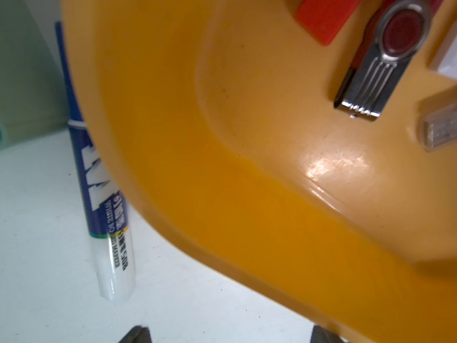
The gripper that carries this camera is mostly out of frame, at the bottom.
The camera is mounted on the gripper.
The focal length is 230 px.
Viewed through the wrist-mounted camera, the blue marker at (104, 203) is displaced vertically from the gripper's boresight by 3.9cm up.
Lining my fingers up with the blue marker at (104, 203) takes a sideways move of 6.2cm to the left.
The blue marker at (104, 203) is at a depth of 11.0cm.
